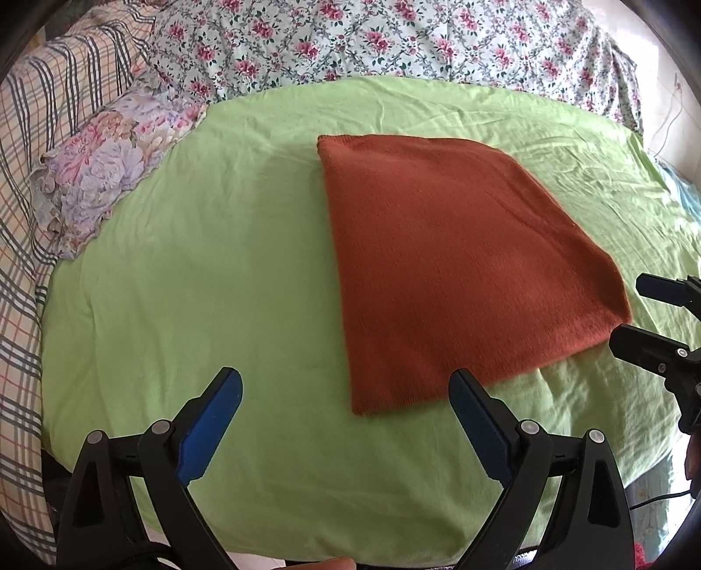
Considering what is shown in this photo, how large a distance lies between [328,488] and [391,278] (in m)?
0.142

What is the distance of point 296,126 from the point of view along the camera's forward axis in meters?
0.393

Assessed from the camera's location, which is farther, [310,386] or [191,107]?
[191,107]

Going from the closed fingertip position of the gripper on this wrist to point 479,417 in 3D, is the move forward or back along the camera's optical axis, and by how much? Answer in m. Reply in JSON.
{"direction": "back", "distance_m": 0.049}

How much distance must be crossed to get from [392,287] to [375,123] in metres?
0.343

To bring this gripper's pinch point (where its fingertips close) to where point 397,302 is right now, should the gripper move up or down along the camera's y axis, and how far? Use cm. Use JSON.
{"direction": "up", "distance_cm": 3.0}

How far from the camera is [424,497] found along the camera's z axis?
125 millimetres

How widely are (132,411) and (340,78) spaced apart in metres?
0.660

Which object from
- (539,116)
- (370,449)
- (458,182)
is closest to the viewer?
(370,449)

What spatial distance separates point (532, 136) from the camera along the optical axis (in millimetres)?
343

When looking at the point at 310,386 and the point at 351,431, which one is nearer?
the point at 351,431

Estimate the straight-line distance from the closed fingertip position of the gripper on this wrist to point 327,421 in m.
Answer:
0.055

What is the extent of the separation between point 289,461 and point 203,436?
9.3 centimetres

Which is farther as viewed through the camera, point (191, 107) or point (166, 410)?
point (191, 107)

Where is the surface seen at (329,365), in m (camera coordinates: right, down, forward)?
(-0.011, 0.048, 0.182)

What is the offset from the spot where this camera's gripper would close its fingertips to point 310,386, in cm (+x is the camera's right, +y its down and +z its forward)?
(-2.3, 2.7, 4.3)

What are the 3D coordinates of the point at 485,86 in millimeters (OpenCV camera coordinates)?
(310, -459, 404)

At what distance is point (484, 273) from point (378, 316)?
8.3 cm

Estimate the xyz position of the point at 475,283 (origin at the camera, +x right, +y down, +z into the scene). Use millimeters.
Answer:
(89, -8, 170)

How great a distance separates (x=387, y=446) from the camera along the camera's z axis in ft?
0.480

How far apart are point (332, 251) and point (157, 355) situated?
0.616 ft

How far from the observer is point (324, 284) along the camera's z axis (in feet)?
0.725

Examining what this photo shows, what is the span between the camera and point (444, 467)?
13.4cm

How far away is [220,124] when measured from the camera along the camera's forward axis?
430 mm

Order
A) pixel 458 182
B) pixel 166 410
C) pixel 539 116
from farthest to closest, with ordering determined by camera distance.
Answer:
pixel 539 116, pixel 458 182, pixel 166 410

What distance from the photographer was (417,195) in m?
0.217

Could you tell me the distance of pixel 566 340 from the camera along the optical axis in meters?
0.142
